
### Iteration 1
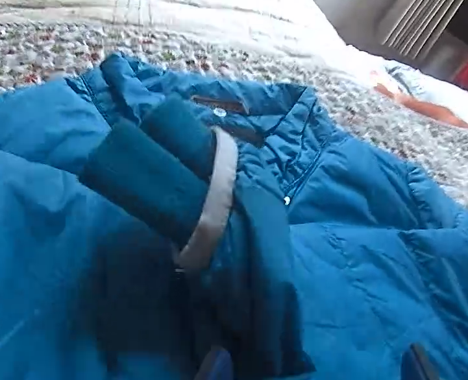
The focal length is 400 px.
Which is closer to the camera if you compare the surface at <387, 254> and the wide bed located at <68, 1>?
the surface at <387, 254>


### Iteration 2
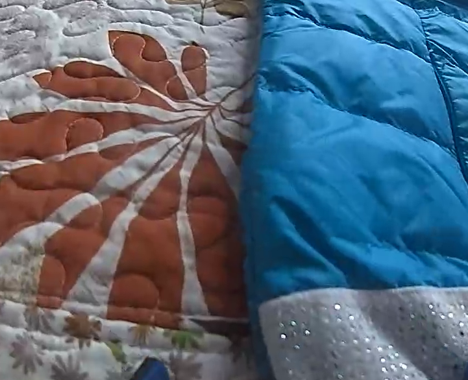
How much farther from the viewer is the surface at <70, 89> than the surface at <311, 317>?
approx. 5.6 centimetres

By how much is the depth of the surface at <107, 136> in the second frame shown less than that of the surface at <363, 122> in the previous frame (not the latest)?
22.0 centimetres

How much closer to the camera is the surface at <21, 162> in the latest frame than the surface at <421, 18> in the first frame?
150.2 centimetres

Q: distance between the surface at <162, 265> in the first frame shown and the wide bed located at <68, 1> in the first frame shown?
approx. 36.6 centimetres

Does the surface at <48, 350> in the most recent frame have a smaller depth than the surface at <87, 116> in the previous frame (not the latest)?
yes

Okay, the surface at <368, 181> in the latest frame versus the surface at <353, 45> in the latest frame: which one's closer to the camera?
the surface at <368, 181> in the latest frame

